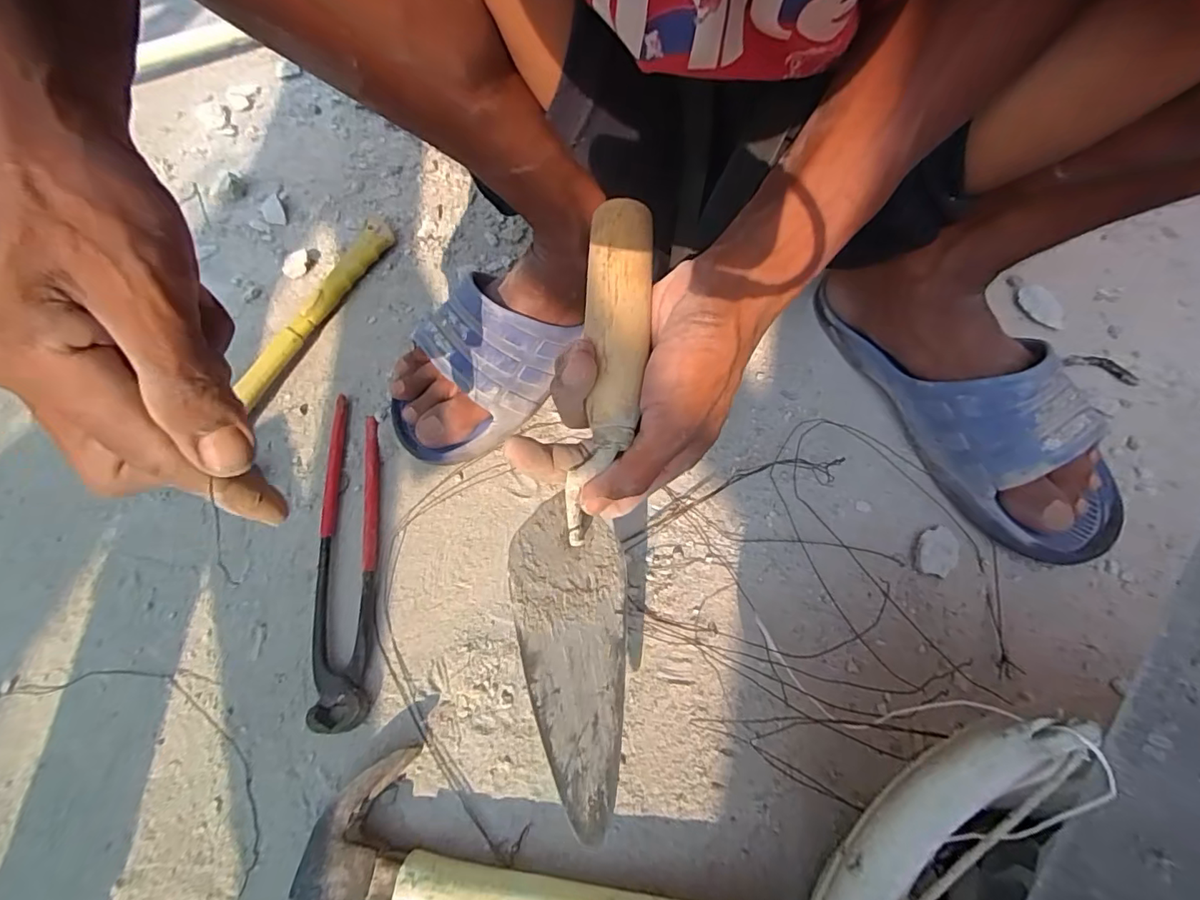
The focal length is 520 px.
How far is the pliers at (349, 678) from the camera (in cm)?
36.2
